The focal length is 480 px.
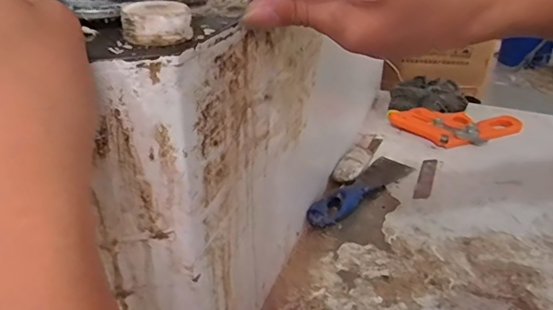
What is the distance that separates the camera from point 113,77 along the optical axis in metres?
0.195

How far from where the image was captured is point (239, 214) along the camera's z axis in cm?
30.2

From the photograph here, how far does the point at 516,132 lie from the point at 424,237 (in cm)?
30.1

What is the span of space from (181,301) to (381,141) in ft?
1.485

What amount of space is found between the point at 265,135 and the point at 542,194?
1.302 ft

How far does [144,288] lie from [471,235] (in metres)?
0.355

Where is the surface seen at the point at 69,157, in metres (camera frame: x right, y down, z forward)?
(-0.064, 0.001, 0.147)

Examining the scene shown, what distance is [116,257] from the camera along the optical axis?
0.236 meters

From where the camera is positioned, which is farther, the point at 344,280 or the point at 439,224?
the point at 439,224

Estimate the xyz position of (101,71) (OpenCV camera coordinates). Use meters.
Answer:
(-0.070, -0.034, 0.192)

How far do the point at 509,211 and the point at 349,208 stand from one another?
0.176 metres

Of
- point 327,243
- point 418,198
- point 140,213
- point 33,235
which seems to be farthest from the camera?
point 418,198

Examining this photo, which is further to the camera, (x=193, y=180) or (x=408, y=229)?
(x=408, y=229)

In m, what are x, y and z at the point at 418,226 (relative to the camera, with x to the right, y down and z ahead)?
(0.147, 0.075, 0.496)

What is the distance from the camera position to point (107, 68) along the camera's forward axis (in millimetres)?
193

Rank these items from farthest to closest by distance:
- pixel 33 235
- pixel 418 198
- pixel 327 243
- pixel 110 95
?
pixel 418 198, pixel 327 243, pixel 110 95, pixel 33 235

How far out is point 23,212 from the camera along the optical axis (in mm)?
131

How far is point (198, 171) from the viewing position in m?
0.238

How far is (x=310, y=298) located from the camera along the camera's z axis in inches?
16.15

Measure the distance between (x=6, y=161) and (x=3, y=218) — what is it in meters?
0.017

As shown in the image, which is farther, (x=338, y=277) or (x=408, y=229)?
(x=408, y=229)

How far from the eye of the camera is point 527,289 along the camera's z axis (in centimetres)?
42.1

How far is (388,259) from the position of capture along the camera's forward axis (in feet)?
1.480
